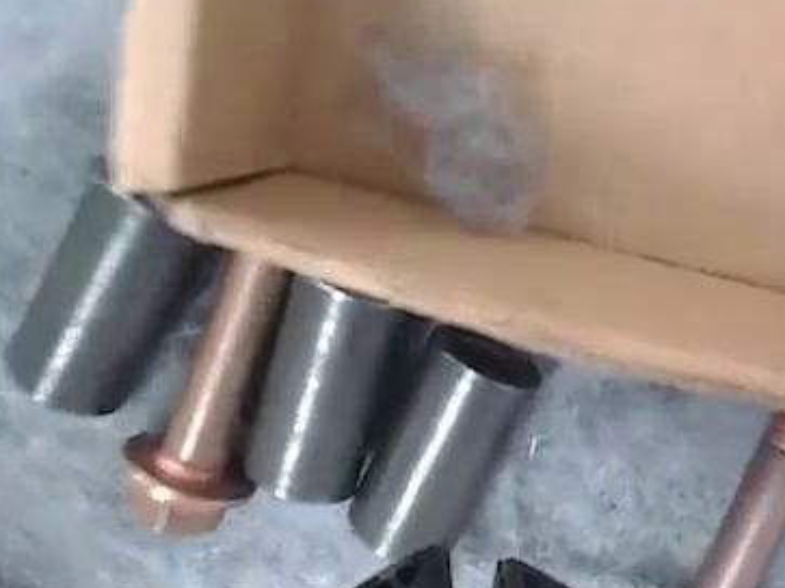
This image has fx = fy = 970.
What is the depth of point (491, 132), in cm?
14.6
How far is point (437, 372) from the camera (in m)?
0.151
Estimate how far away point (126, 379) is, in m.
0.158
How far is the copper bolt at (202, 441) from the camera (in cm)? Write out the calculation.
Physical size ≈ 4.1 cm
Opposite edges: (157, 525), (280, 302)
Size in the image = √((280 − 157)² + (525 − 302)²) = 255 px
Distance from the camera = focal length × physical size ÷ size in the image = 970 × 4.1 ÷ 255 = 15.6 cm
